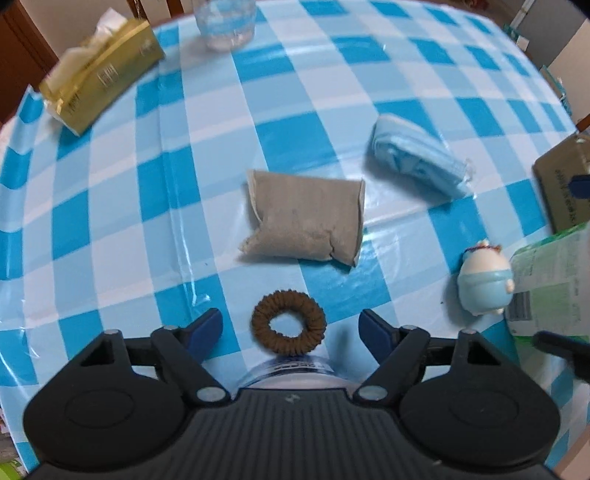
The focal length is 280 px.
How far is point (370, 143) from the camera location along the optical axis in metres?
0.209

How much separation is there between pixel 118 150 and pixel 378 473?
0.901 feet

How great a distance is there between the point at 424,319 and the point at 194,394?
6.74 inches

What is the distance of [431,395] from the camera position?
5.3 cm

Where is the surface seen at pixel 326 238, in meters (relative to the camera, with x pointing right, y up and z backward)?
(0.021, 0.005, -0.172)

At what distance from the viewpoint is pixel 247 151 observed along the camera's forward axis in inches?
8.04

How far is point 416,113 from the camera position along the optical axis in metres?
0.219

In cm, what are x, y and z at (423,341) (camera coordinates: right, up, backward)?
(4.5, -3.3, -8.4)

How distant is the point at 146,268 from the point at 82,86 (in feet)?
0.641

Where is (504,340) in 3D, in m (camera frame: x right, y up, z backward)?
(0.182, -0.081, -0.174)

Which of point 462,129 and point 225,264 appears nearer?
point 225,264

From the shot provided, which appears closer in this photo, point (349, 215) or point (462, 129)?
point (349, 215)

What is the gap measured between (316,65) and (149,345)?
269mm

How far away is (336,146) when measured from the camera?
20.7 centimetres

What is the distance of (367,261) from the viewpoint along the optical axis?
0.187 metres

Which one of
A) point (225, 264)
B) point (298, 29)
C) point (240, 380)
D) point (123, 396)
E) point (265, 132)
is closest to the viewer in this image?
point (123, 396)

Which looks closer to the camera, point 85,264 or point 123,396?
point 123,396

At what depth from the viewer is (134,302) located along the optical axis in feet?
0.577

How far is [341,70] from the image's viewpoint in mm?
228

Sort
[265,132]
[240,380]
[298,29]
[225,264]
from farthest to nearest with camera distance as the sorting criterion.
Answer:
[298,29] > [265,132] > [225,264] > [240,380]

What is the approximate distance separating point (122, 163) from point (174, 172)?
0.058 meters

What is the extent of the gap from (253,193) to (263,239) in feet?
0.108

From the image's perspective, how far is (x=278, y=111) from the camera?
214 millimetres
